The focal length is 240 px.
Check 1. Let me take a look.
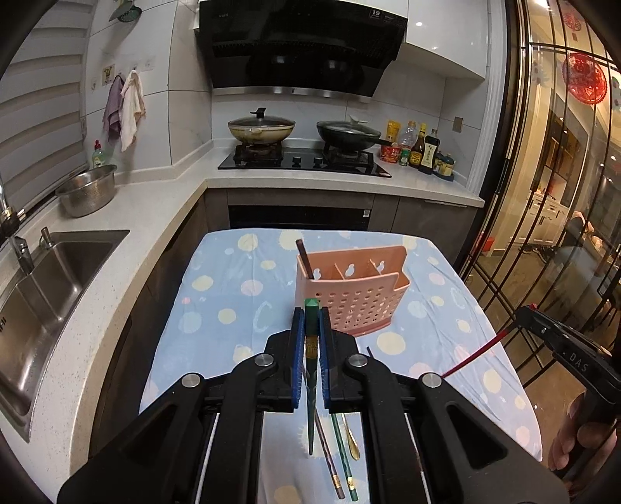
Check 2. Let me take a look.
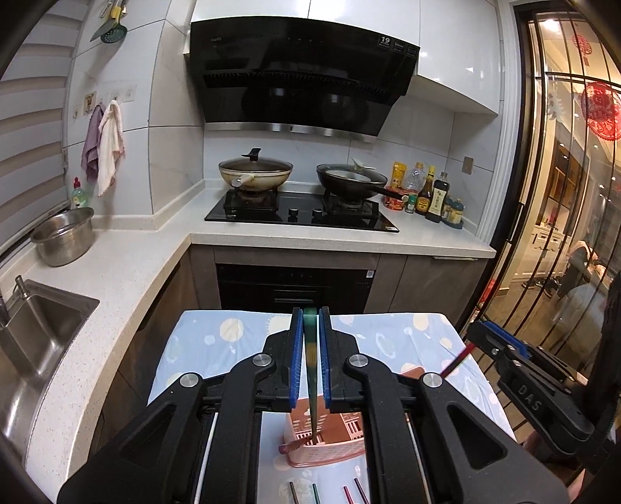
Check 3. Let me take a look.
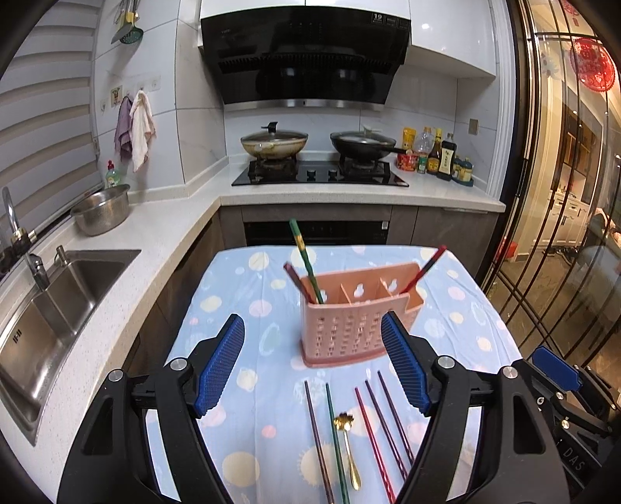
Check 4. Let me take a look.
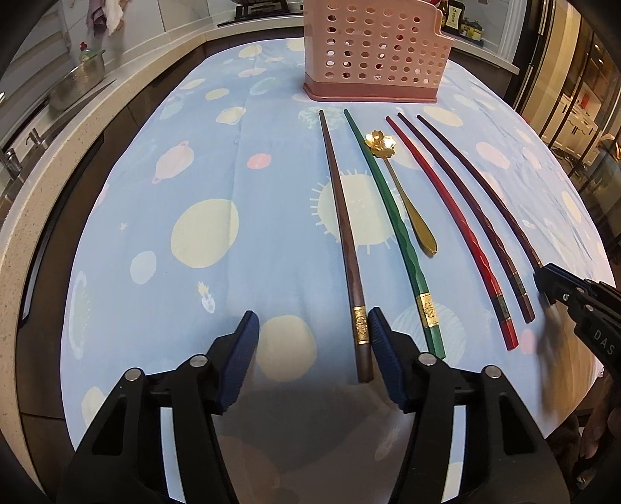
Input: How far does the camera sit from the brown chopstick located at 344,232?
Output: 14.9 cm
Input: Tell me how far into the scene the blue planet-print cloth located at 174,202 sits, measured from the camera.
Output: 16.4 cm
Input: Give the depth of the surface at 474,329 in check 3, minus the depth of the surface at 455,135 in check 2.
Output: -76.4 cm
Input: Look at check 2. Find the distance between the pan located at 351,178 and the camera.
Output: 96.9 cm
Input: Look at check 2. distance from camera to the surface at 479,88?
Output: 71.0 cm
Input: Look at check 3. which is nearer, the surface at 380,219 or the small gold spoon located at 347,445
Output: The small gold spoon located at 347,445
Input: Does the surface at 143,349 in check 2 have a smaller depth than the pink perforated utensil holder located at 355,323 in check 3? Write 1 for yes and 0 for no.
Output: 0
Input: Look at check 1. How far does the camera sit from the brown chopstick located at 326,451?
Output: 23.5 cm
